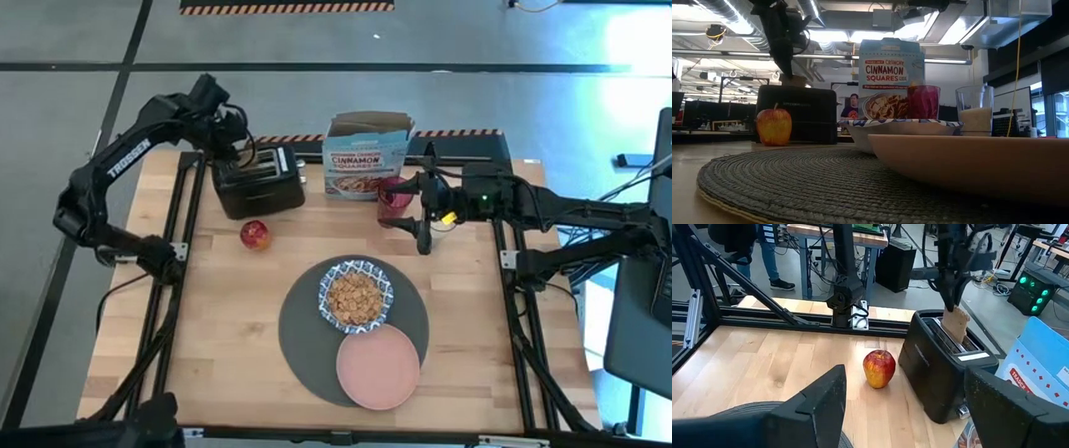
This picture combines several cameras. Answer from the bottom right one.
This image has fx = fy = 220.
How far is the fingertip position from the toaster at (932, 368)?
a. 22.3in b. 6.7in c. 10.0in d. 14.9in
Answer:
d
